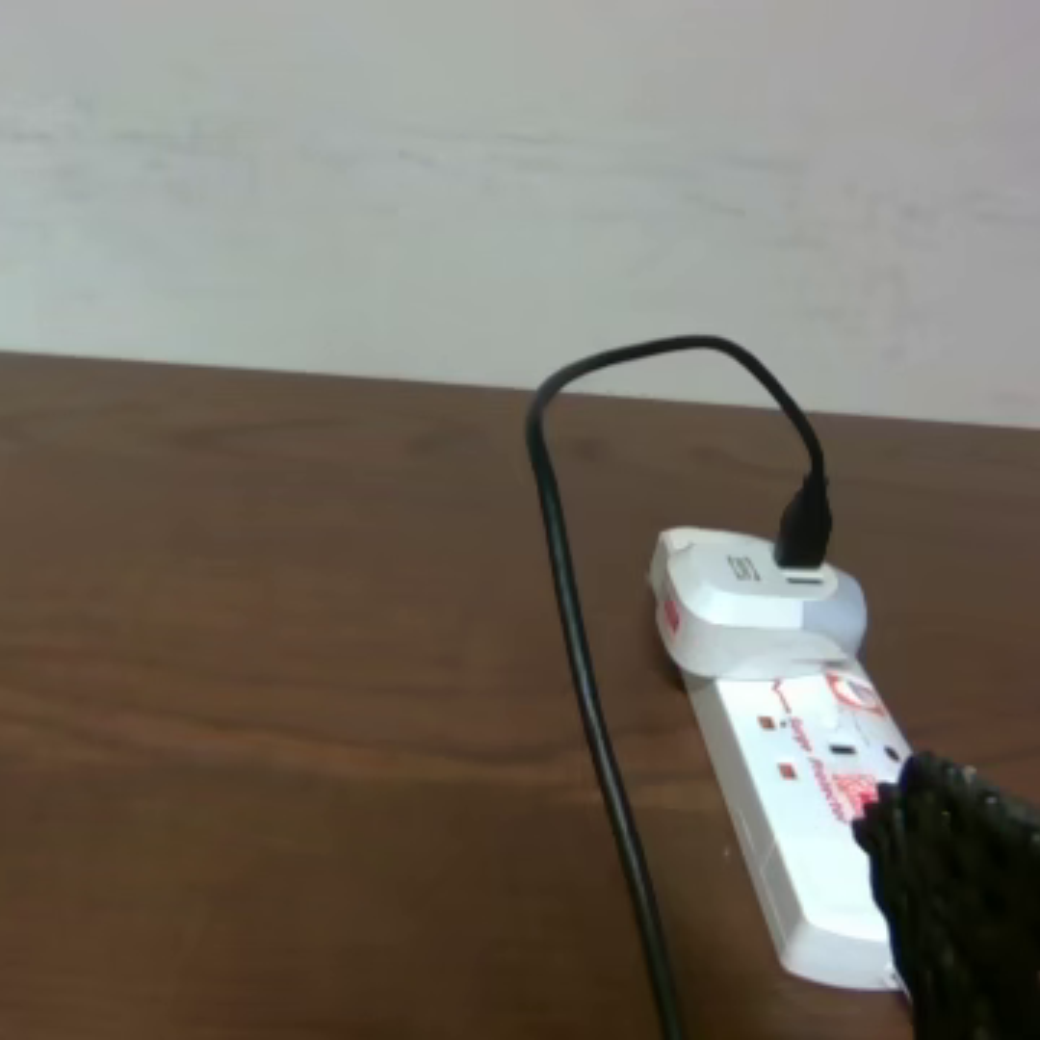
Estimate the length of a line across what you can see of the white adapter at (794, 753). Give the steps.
Physical span ≈ 6.1 cm
Opposite edges: (720, 781), (888, 719)
Apparent span = √((888 − 720)² + (781 − 719)²) = 179 px
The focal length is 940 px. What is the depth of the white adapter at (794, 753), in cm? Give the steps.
Depth = focal length × physical span ÷ apparent span = 940 × 6.1 ÷ 179 = 32.0 cm
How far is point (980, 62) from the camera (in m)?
0.494
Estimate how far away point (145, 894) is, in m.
0.271
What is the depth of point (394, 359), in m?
0.601
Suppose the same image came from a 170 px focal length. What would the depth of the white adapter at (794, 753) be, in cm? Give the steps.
Depth = focal length × physical span ÷ apparent span = 170 × 6.1 ÷ 179 = 5.8 cm
